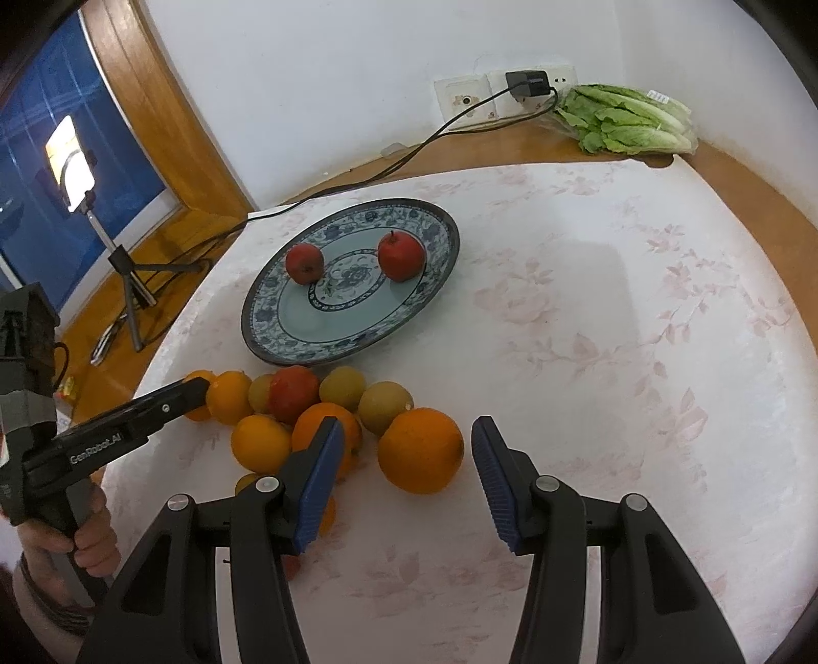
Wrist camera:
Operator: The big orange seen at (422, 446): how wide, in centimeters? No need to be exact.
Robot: 3 cm
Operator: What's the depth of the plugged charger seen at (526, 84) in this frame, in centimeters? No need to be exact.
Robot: 31 cm
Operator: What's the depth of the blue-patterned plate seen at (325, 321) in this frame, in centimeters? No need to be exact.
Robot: 21 cm
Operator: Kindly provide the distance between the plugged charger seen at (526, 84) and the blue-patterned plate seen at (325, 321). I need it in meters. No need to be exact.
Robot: 0.43 m
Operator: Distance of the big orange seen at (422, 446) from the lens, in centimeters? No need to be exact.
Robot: 11 cm
